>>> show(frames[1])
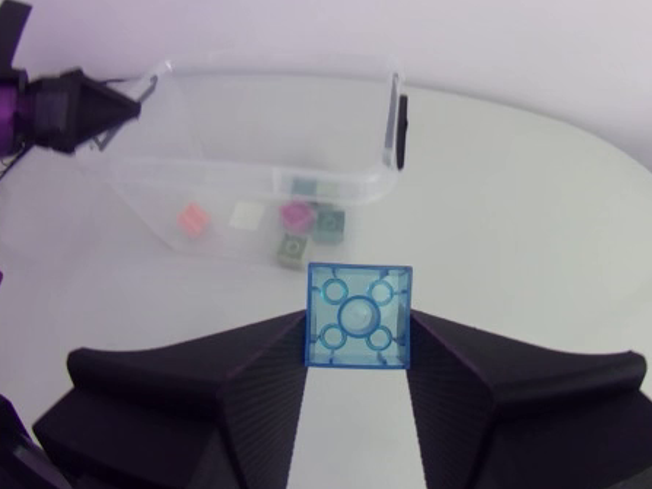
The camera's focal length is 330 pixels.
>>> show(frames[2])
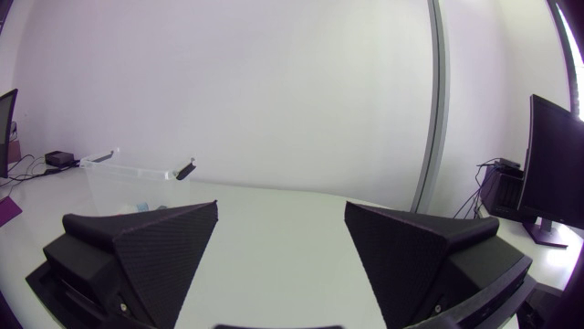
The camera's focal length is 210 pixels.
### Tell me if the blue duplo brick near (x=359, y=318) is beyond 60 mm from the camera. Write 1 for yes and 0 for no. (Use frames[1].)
1

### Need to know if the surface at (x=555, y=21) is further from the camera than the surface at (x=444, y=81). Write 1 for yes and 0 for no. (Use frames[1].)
0

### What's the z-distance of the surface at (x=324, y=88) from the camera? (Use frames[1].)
324 mm from the camera.

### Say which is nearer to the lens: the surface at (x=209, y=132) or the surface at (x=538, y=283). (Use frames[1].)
The nearer one is the surface at (x=538, y=283).

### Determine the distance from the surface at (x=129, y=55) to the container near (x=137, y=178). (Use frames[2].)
Around 730 mm, point to point.

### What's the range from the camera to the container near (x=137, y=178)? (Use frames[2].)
Maybe 328 mm.

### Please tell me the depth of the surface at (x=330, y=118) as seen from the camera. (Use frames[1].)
It's about 352 mm away.

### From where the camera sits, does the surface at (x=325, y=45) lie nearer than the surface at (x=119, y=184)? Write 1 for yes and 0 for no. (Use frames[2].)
0

